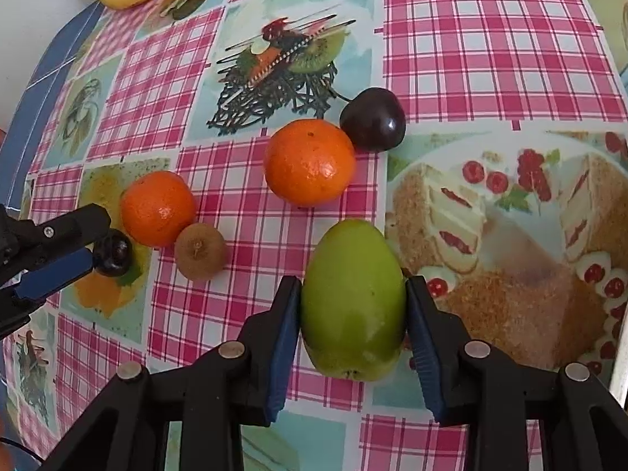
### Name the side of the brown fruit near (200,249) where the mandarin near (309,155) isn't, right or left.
Left.

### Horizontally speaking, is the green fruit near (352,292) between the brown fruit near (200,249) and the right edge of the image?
Yes.

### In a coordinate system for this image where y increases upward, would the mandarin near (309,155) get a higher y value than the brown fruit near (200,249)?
Yes.

